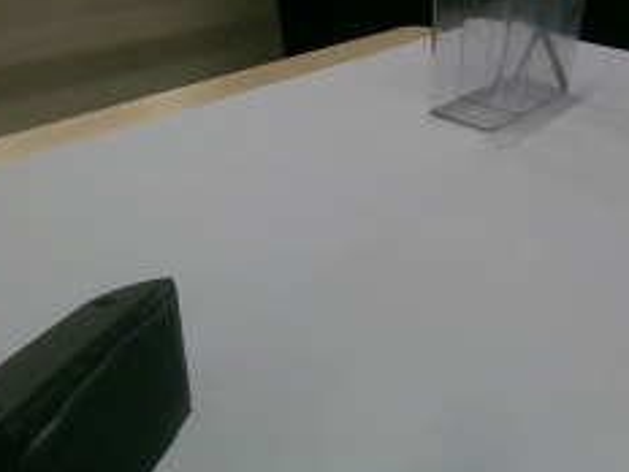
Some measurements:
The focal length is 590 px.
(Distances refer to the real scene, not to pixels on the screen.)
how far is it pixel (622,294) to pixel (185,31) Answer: 64.6 inches
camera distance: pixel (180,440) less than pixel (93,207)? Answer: yes
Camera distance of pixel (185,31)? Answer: 67.1 inches
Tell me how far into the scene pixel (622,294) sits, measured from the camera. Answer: 9.8 inches
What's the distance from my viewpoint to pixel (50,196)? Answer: 13.9 inches
